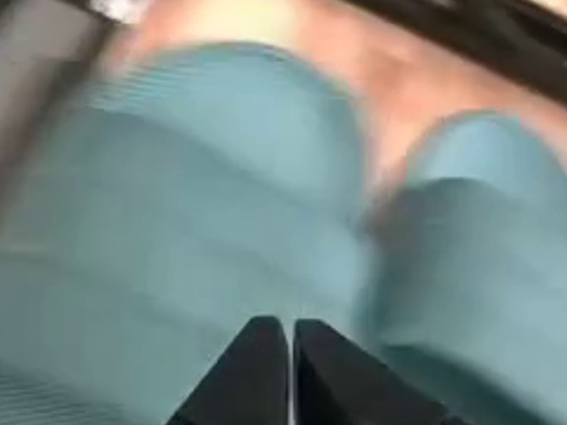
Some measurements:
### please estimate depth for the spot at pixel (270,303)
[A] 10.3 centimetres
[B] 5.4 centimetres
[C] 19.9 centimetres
C

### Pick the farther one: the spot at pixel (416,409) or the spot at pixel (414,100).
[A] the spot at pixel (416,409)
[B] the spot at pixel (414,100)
B

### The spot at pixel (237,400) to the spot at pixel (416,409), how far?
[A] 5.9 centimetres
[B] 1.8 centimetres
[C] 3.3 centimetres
B

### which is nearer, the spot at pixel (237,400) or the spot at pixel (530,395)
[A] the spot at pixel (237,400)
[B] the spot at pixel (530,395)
A

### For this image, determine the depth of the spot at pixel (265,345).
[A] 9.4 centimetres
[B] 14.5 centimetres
A

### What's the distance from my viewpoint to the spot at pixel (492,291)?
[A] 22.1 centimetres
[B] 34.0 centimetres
A

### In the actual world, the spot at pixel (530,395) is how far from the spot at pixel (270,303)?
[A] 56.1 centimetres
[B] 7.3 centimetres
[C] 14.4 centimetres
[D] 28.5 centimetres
B

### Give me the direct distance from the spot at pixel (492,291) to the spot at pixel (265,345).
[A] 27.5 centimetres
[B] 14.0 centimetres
B

